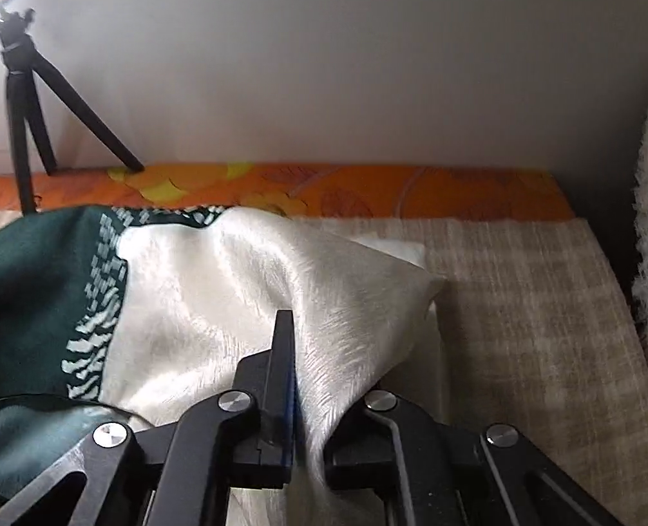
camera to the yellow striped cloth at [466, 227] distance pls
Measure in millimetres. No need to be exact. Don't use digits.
Not in the image
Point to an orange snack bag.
Not in this picture
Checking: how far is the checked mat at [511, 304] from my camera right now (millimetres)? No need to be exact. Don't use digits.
Two hundred forty-four millimetres
